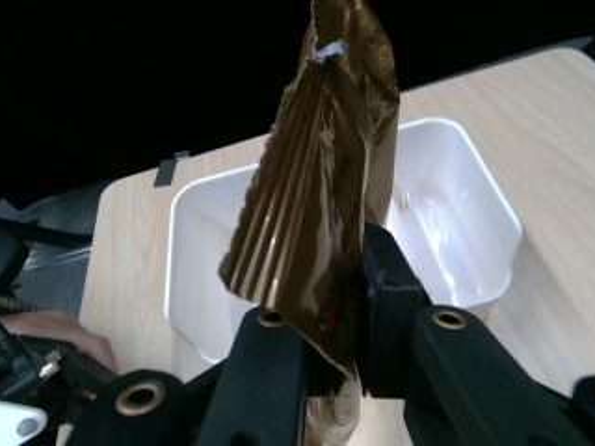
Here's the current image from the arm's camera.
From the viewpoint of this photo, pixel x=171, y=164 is 0.505 meters away.
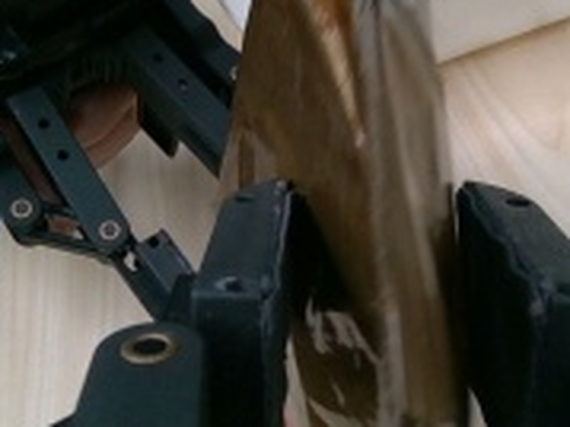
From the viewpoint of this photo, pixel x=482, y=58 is 0.282 meters away.
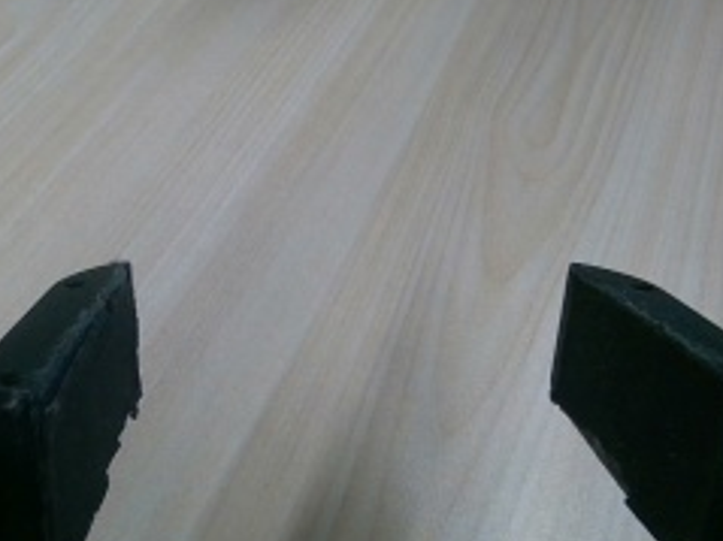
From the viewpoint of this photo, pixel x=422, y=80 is 0.209 meters away.
